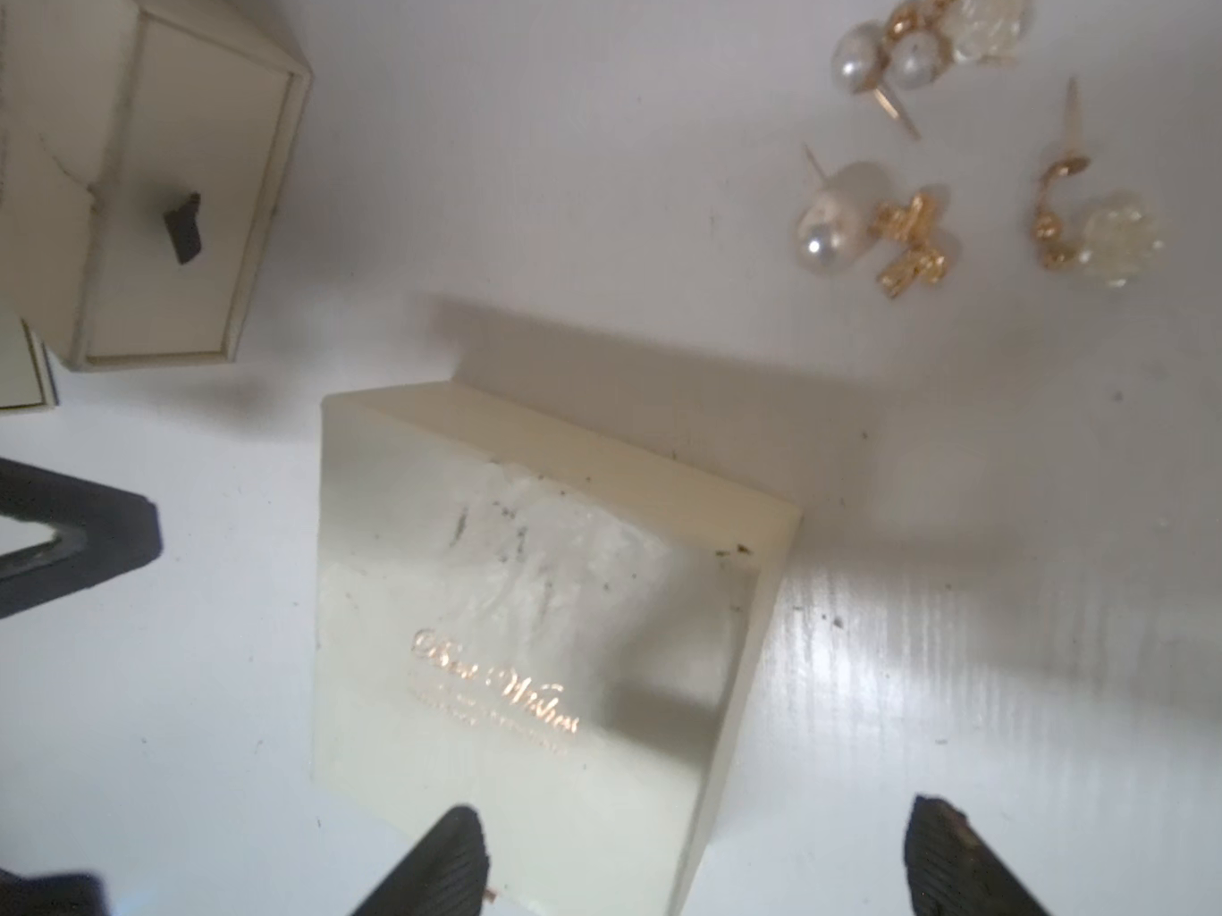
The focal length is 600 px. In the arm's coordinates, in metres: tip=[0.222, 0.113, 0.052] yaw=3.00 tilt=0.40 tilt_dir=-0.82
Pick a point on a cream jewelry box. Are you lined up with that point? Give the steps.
Cream jewelry box: pixel (537, 625)
Going straight down, the gripper lands at: (700, 796)
Error right in the image ~ -0.030 m
Error up in the image ~ 0.026 m
Image right, in the arm's axes = (cos(yaw), sin(yaw)) = (cos(3.00), sin(3.00)) = (-0.990, 0.141)
Image up, in the arm's axes = (-sin(yaw), cos(yaw)) = (-0.141, -0.990)
Move = error right * image right + error up * image up = -0.030 * (-0.990, 0.141) + 0.026 * (-0.141, -0.990) = (0.026, -0.030) m
New position = tip + move = (0.222, 0.113) + (0.026, -0.030) = (0.248, 0.083) m
Distance to move = sqrt(0.026**2 + (-0.030)**2) = 0.040 m
Lined up (within 0.02 m)? 0.040 >= 0.02, so no
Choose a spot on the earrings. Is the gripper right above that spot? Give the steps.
Earrings: pixel (916, 59)
Going straight down, the gripper lands at: (700, 796)
Error right in the image ~ 0.028 m
Error up in the image ~ 0.116 m
Image right, in the arm's axes = (cos(yaw), sin(yaw)) = (cos(3.00), sin(3.00)) = (-0.990, 0.141)
Image up, in the arm's axes = (-sin(yaw), cos(yaw)) = (-0.141, -0.990)
Move = error right * image right + error up * image up = 0.028 * (-0.990, 0.141) + 0.116 * (-0.141, -0.990) = (-0.044, -0.111) m
New position = tip + move = (0.222, 0.113) + (-0.044, -0.111) = (0.178, 0.002) m
Distance to move = sqrt((-0.044)**2 + (-0.111)**2) = 0.119 m
Lined up (within 0.02 m)? 0.119 >= 0.02, so no
